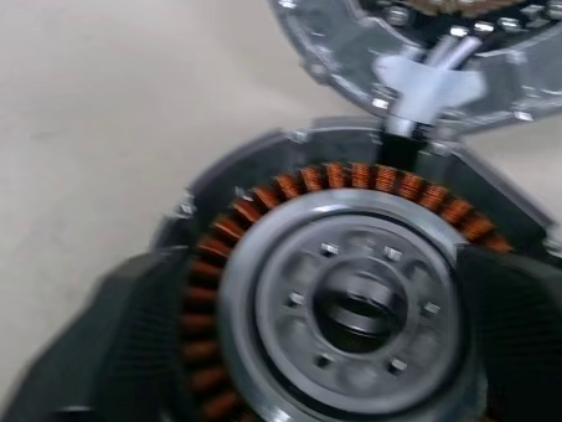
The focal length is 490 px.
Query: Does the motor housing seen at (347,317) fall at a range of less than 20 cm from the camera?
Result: yes
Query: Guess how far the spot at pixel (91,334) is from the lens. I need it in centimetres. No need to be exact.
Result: 6 cm
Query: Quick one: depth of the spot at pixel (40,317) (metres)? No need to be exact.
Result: 0.12 m
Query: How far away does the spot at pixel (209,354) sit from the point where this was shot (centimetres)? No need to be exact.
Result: 10 cm
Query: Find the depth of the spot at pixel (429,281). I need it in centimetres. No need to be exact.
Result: 10 cm
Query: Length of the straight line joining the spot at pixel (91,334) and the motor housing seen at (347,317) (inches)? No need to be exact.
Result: 2 in
